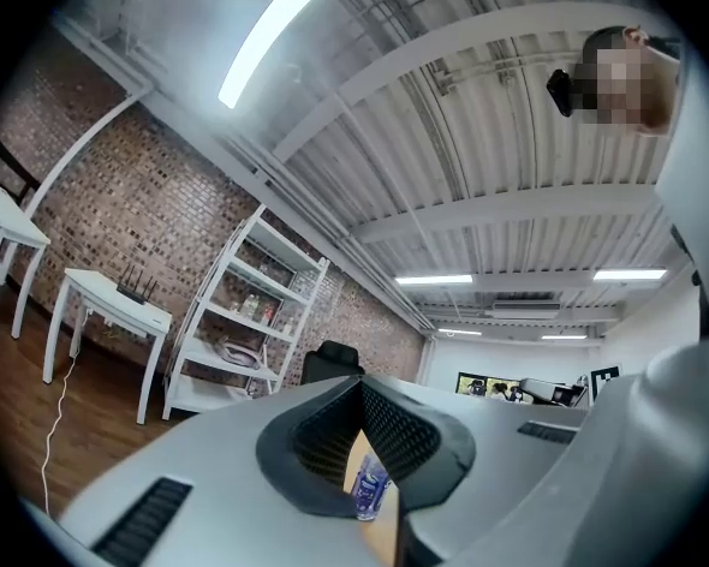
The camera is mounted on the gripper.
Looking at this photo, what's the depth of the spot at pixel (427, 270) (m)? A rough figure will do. Roughly 3.5 meters from the viewpoint.
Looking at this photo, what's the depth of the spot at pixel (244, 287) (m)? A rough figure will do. Roughly 2.0 meters from the viewpoint.
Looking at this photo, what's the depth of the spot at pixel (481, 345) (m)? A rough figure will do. Roughly 4.9 meters from the viewpoint.
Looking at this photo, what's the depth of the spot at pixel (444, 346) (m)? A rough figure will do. Roughly 5.7 meters from the viewpoint.
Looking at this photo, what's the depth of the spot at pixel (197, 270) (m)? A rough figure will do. Roughly 1.6 meters from the viewpoint.
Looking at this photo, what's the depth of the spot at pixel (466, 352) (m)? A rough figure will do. Roughly 5.1 meters from the viewpoint.
